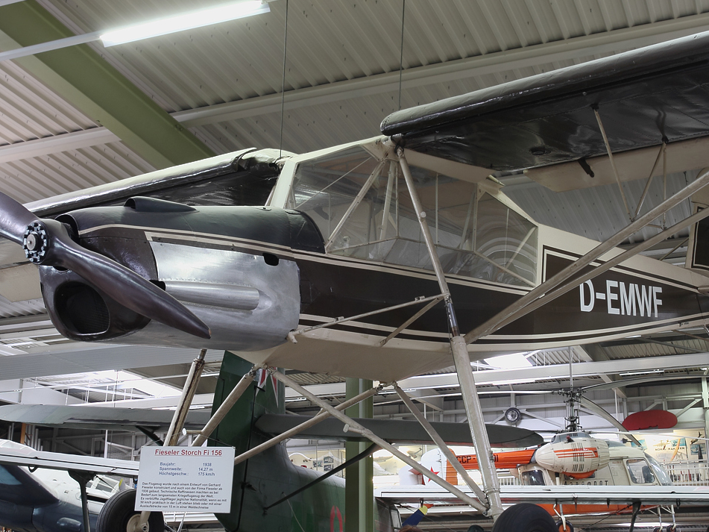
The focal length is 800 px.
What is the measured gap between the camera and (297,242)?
17.8ft

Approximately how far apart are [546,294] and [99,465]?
7.77 metres

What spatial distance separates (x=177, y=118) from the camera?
10.0m

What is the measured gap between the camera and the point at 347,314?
18.3ft

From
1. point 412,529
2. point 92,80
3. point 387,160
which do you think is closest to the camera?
point 412,529

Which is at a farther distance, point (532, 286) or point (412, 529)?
point (532, 286)

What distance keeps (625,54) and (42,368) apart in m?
12.2

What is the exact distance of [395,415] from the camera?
99.6 feet

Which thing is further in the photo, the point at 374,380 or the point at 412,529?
the point at 374,380

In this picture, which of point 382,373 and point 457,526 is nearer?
point 382,373

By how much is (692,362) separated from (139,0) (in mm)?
15464

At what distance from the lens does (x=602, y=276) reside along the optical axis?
7.07 meters

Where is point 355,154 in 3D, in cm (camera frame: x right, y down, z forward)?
(1, -82, 592)

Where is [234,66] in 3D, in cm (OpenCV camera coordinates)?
(-135, -226, 923)

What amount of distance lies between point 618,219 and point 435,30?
5.17 m

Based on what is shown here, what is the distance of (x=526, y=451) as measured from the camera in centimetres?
2104

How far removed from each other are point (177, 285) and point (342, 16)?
184 inches

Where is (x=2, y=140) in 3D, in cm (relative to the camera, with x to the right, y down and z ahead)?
(-449, -160, 1057)

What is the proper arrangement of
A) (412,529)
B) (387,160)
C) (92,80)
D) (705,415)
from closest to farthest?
(412,529) → (387,160) → (92,80) → (705,415)

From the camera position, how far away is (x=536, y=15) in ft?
26.7

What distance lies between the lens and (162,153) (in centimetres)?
968

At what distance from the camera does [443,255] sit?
20.2 ft

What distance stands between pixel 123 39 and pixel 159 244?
3564 millimetres
